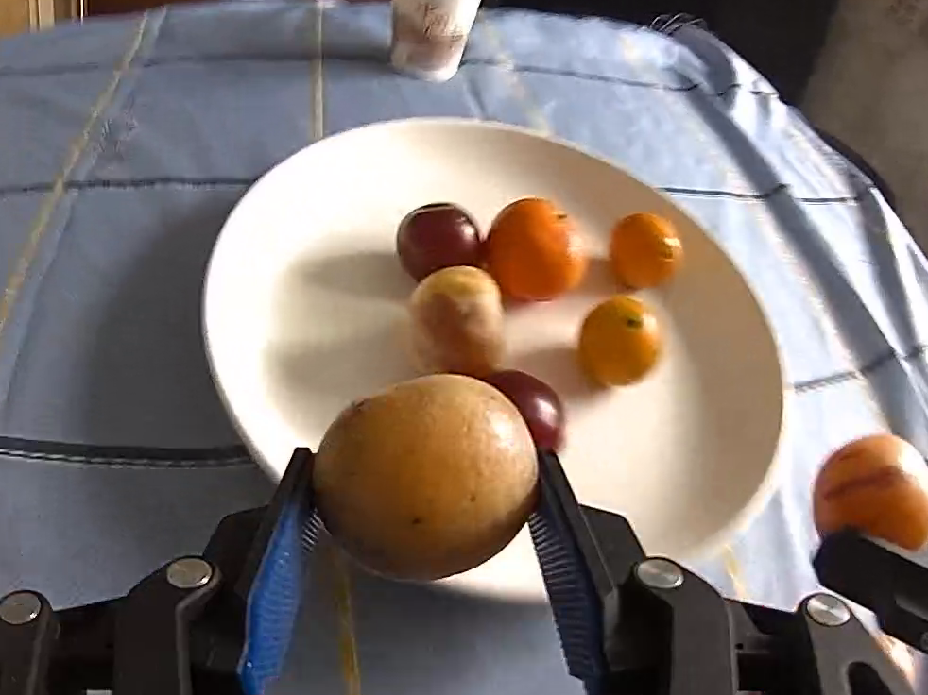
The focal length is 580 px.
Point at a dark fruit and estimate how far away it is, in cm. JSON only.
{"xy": [433, 238], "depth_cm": 24.3}
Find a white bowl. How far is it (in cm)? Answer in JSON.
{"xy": [307, 289], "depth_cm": 25.3}
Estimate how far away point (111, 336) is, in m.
0.231
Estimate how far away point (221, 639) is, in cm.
6.7
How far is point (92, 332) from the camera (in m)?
0.231
